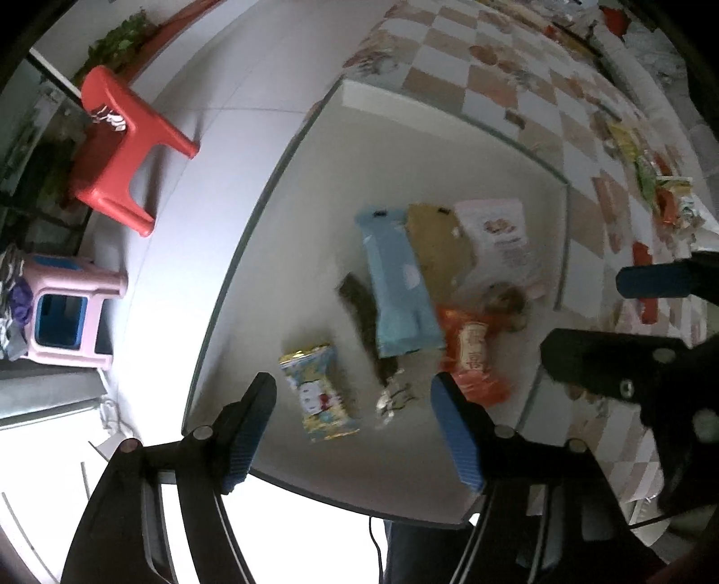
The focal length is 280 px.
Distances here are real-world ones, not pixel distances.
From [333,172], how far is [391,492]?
240 mm

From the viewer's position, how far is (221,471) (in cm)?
6.2

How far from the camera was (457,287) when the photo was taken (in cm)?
16.8

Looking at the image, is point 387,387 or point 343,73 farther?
point 343,73

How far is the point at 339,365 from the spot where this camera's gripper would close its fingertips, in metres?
0.05

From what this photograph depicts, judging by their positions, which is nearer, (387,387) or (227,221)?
(387,387)

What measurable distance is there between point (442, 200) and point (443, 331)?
9.9 cm

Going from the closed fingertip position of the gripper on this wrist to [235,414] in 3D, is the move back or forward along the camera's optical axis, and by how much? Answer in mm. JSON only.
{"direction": "back", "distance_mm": 48}

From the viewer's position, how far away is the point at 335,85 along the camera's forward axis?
0.530 feet

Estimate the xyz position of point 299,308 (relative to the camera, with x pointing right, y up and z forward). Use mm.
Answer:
(-35, -1, 179)

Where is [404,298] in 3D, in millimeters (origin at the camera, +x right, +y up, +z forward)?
(29, 4, 154)

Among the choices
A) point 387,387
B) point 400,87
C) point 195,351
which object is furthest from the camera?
point 195,351

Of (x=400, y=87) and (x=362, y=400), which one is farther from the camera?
(x=400, y=87)

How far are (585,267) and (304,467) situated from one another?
296 millimetres

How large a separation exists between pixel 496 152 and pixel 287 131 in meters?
0.84

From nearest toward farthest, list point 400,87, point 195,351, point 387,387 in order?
1. point 387,387
2. point 400,87
3. point 195,351

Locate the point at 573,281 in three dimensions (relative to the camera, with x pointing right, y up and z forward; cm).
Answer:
(19.7, 2.2, 18.9)

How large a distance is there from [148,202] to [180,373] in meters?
0.65

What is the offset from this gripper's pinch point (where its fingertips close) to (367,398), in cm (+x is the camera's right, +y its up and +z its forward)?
(0.9, -2.5, 4.4)

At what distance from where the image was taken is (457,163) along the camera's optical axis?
191mm

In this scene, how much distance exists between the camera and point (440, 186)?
188mm

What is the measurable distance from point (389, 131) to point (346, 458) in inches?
9.92

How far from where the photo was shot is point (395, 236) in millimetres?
168

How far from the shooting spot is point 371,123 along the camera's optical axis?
0.19 m

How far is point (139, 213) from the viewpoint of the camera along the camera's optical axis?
685 millimetres

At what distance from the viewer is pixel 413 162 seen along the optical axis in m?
0.19

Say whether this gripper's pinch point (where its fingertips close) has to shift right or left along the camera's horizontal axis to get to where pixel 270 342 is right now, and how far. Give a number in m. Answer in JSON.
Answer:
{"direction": "left", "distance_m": 0.055}
